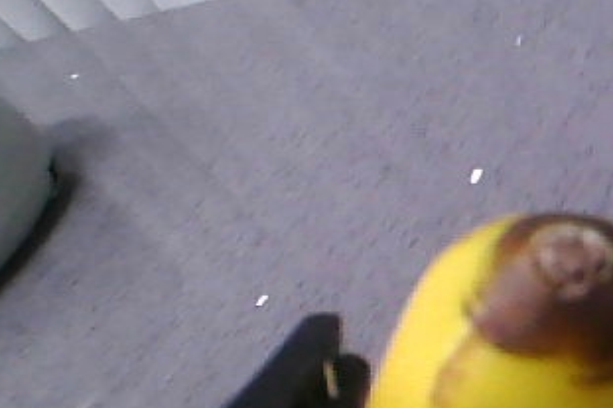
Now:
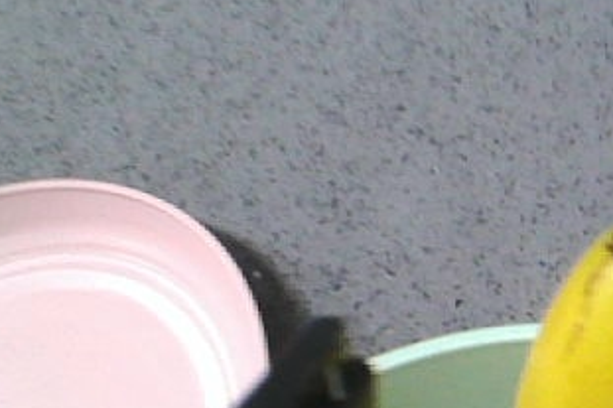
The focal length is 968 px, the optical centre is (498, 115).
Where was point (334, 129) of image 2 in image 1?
out of view
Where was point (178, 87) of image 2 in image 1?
hidden
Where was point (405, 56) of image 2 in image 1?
out of view
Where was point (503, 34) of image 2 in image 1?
out of view
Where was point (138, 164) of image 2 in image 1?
hidden
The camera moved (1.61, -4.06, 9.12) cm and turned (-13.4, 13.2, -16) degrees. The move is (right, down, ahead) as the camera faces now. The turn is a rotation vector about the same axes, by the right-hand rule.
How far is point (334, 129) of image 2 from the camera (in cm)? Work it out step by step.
Same point in image 1: out of view, so can't triangulate
Depth by eye: about 36.1 cm
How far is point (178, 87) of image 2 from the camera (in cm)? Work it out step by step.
Same point in image 1: hidden, so can't triangulate
Depth by eye: about 38.9 cm
